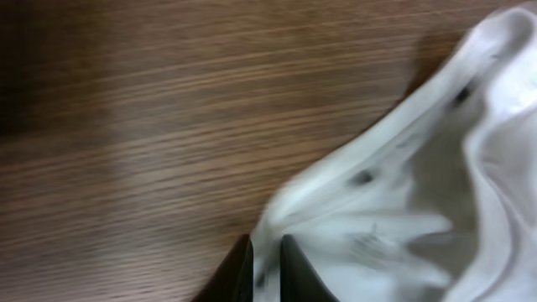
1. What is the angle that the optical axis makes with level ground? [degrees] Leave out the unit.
84
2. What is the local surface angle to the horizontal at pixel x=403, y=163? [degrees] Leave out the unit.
5
